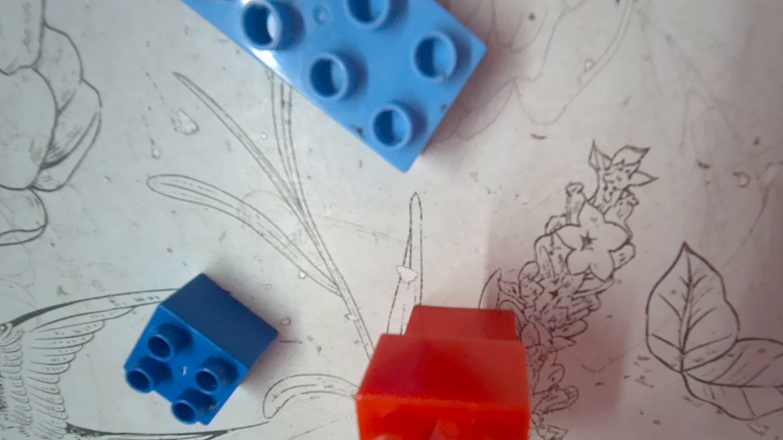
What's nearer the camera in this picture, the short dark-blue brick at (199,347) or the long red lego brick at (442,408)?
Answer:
The long red lego brick.
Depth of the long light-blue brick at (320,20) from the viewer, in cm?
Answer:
It's 8.8 cm away.
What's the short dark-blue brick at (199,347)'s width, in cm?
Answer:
I'd put it at 3.2 cm.
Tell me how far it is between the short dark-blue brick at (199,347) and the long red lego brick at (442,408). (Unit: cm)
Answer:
Approximately 9.0 cm.
